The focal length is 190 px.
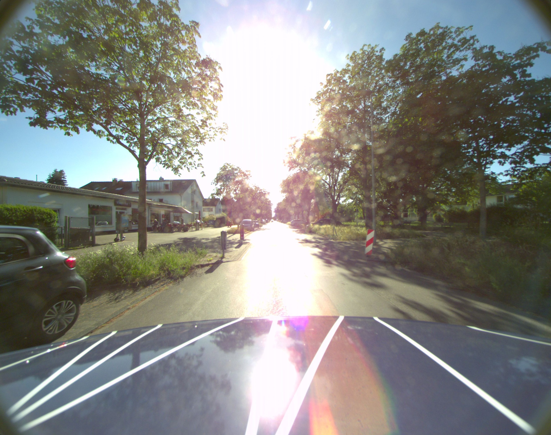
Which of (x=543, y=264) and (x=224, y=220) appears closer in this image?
(x=543, y=264)

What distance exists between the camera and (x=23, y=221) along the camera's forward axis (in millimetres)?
7634

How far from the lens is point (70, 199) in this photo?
14.0 meters

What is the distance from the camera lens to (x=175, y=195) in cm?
3625

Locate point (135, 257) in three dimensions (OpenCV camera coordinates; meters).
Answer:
(-4.41, 1.18, 6.03)

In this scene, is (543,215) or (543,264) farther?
(543,215)

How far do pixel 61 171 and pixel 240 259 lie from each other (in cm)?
6960

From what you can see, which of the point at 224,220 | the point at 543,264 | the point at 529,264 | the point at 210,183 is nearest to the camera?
the point at 543,264

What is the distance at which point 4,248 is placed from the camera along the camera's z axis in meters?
2.24

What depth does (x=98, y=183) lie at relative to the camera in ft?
133

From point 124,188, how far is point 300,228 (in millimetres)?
35057

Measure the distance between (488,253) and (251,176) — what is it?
1997 centimetres

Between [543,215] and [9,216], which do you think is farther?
[543,215]

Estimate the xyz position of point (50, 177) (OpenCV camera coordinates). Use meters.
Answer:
(-56.49, -10.65, 48.41)

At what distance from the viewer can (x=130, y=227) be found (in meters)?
12.9

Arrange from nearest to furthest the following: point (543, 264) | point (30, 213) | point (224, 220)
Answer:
1. point (543, 264)
2. point (30, 213)
3. point (224, 220)

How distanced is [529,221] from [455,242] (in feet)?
39.0

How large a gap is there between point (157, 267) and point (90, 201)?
50.6ft

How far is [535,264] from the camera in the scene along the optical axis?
14.9 ft

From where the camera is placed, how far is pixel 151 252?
7092 millimetres

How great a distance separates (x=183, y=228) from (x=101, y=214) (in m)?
7.32

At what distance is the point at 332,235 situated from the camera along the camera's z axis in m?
15.5

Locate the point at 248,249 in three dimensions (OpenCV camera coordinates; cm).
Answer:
(-157, 169, 1089)
